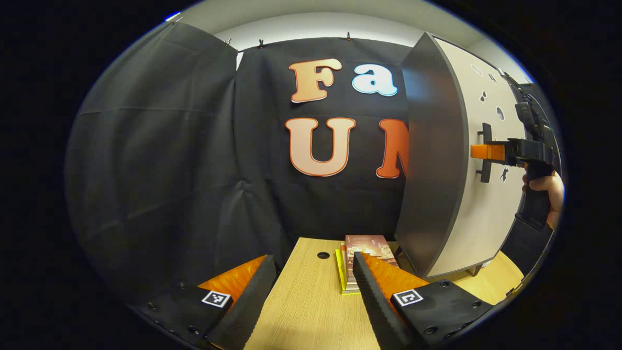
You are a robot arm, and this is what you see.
What's the straight distance from point 276,171 over to point 323,132? (in centimetres) Tell me briefly.

Approximately 32.0 cm.

Distance of point 276,171 from the lens? (in centimetres) Tell me briefly.

Close to 85.2 cm.

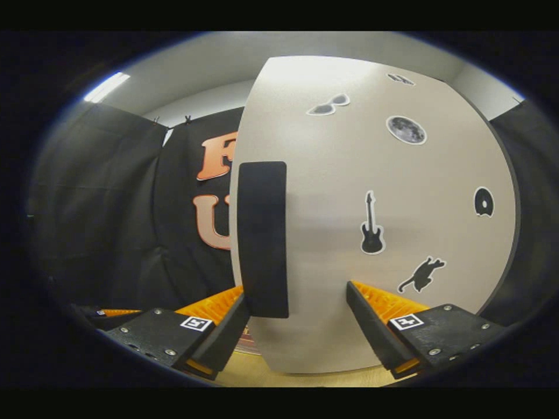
What's the straight distance from point 166,196 over to point 192,258? (in centimetres) Tell me briefly.

Approximately 40.4 cm.

Distance of point 192,117 from the lens? (in centimetres) Tell me briefly.

Close to 83.6 cm.

